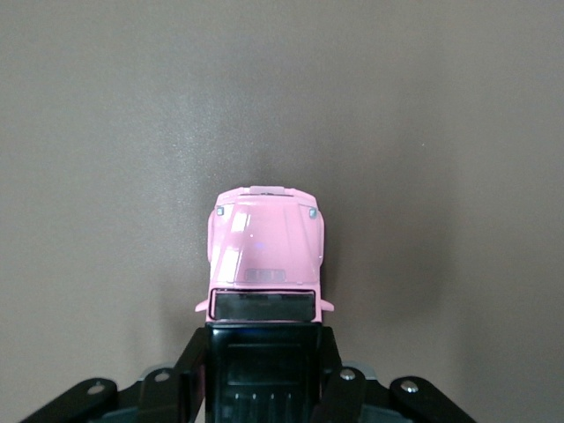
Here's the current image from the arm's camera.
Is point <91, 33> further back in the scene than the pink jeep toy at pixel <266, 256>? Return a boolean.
true
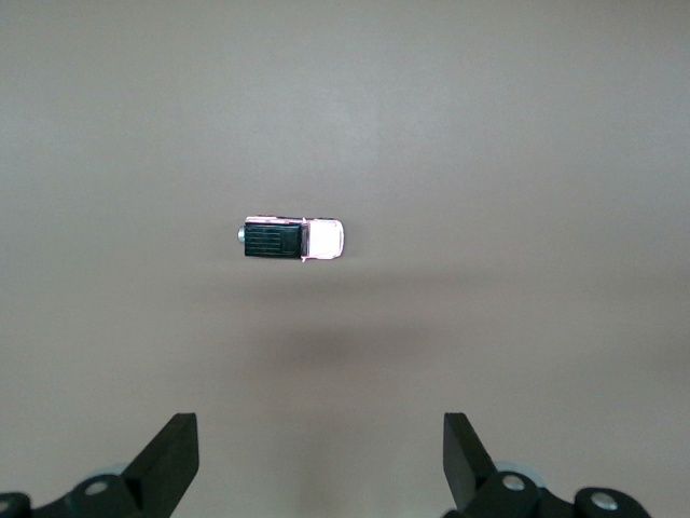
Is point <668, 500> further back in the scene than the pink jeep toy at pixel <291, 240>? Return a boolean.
true
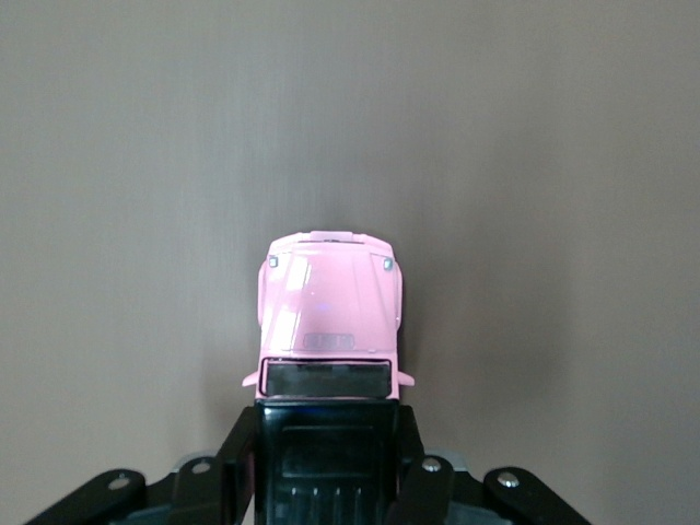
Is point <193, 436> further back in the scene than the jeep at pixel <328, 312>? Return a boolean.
true
